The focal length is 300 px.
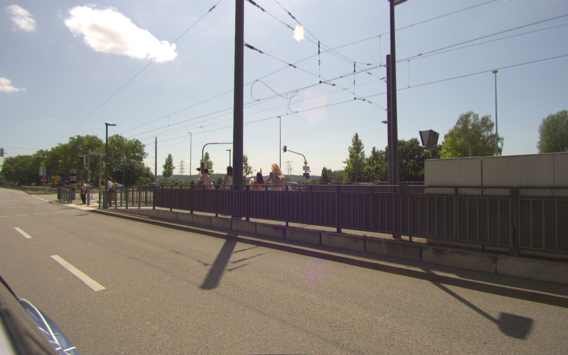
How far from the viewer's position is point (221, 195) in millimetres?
8712

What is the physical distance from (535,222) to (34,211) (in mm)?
22194

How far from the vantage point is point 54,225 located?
1095 cm

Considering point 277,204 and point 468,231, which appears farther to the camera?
point 277,204

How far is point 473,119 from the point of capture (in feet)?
179

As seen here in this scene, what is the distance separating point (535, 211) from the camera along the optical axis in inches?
157

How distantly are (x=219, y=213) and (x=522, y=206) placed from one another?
276 inches

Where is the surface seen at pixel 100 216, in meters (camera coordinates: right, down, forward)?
(-8.34, 1.82, 13.72)

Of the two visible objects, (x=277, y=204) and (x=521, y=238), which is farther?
(x=277, y=204)

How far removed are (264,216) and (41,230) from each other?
310 inches

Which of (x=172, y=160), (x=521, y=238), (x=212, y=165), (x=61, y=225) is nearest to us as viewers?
(x=521, y=238)

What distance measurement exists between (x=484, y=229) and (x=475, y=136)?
185 feet

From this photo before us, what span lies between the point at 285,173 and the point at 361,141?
32.7m

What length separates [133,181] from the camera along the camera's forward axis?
77.7 meters

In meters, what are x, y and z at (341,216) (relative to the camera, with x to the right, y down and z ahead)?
(1.24, 0.79, 5.91)

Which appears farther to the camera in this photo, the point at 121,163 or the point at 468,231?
the point at 121,163

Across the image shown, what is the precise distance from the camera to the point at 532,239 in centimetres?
399

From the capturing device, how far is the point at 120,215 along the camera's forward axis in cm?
1304

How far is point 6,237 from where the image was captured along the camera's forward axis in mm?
8669

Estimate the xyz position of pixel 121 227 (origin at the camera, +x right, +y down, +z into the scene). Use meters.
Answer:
(-5.38, 1.69, 10.03)

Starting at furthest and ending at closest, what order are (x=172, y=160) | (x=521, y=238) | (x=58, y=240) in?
(x=172, y=160), (x=58, y=240), (x=521, y=238)

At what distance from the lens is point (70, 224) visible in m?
11.4

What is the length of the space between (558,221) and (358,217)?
2.84m
